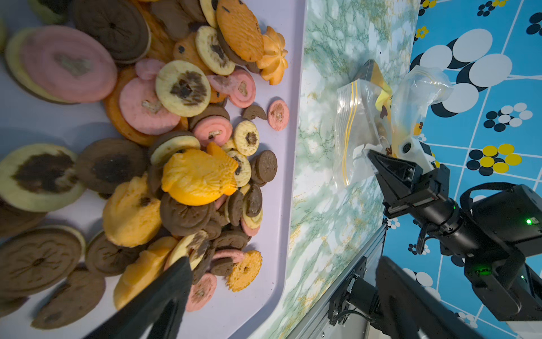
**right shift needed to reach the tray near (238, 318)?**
No

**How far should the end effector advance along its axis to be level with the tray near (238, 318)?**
60 mm

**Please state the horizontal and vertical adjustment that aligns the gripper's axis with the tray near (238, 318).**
Left 50 mm / down 174 mm

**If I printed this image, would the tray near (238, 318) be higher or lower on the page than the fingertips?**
Lower

